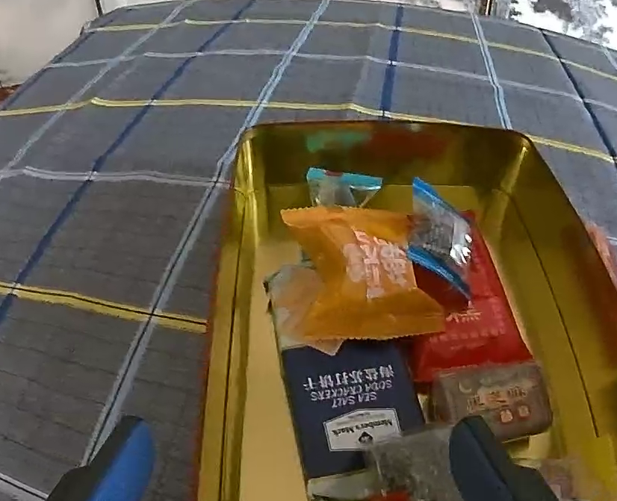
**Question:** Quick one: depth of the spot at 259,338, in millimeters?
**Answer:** 217mm

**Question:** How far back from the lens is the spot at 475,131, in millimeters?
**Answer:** 261mm

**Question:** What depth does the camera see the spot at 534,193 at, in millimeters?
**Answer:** 253mm

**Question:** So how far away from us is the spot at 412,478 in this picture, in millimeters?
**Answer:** 137mm

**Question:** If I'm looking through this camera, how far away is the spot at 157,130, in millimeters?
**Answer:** 356mm

